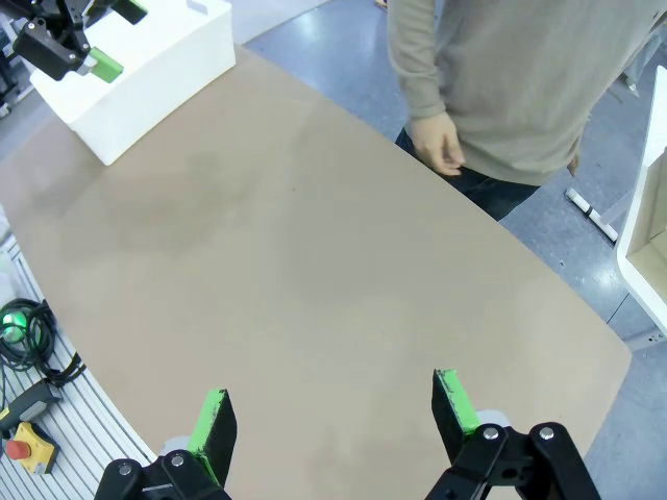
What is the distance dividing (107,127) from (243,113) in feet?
0.793

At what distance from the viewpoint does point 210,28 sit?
1.796ft

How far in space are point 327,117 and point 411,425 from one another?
1.665 ft

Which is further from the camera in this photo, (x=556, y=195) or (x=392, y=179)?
(x=556, y=195)

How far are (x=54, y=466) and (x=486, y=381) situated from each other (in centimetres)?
79.2

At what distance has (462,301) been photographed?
516 mm

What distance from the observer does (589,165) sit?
67.55 inches

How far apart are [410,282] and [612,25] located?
1.616 feet

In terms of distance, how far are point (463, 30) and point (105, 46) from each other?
0.688 m

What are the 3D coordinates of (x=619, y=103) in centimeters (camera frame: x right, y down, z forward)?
(201.8, -109.3, 196.6)

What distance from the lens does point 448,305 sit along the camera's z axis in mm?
513

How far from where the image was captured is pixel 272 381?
471 millimetres

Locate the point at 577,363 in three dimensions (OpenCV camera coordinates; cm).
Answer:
(37.5, 16.0, 48.3)

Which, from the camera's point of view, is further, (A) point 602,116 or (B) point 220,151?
(A) point 602,116

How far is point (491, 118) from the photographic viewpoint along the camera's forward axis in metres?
0.595

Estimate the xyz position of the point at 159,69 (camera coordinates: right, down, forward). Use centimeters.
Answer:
(-28.7, -31.4, 52.9)

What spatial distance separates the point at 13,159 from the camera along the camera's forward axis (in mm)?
601

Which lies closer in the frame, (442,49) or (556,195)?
(442,49)

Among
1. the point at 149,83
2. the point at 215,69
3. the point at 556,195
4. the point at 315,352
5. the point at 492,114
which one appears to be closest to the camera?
the point at 315,352

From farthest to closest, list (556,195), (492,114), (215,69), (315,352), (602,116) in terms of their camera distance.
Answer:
(602,116), (556,195), (215,69), (492,114), (315,352)

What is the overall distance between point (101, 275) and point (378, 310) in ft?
1.390

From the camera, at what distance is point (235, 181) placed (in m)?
0.577

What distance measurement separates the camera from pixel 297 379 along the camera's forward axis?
473 millimetres
